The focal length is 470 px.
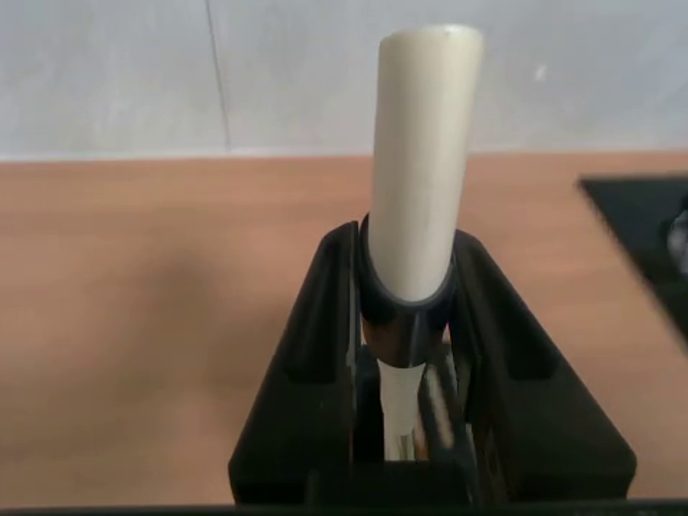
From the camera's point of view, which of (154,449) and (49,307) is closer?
(154,449)

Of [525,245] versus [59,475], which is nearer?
[59,475]

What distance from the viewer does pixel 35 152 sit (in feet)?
2.112

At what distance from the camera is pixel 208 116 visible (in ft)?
2.132

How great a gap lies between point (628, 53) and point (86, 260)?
2.524 ft

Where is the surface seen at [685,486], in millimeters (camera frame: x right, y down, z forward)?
(323, 216, 415)

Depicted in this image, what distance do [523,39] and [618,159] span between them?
29.2 cm

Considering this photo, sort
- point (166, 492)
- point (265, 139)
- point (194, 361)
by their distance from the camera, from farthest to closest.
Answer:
point (265, 139) > point (194, 361) > point (166, 492)

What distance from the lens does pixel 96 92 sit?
0.601m

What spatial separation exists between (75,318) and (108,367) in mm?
69

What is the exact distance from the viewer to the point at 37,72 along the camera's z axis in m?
0.571

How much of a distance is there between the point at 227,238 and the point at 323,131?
238 mm

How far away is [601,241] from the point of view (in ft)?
2.047

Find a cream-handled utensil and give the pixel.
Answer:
(420, 158)

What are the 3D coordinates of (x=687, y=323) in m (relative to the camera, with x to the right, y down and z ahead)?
(0.395, 0.075, 0.509)

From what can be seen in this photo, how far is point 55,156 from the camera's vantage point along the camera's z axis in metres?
0.647

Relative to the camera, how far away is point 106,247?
1.733 ft

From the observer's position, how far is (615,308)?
21.64 inches
